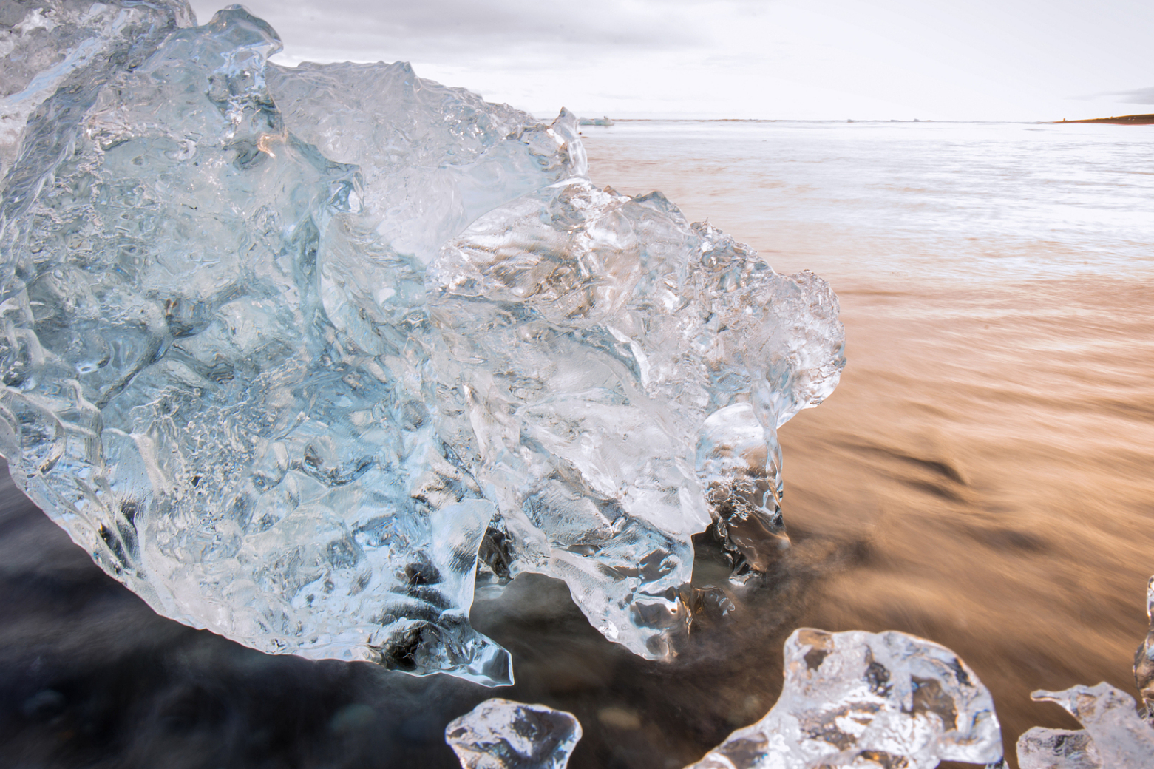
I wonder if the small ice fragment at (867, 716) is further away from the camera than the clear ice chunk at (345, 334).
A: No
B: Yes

A

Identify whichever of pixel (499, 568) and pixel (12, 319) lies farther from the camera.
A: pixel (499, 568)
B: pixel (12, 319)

A

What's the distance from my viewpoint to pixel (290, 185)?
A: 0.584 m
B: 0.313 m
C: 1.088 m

A

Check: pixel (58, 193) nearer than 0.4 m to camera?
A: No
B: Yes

A

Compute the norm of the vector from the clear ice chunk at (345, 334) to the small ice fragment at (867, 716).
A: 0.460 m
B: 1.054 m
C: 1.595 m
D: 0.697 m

A

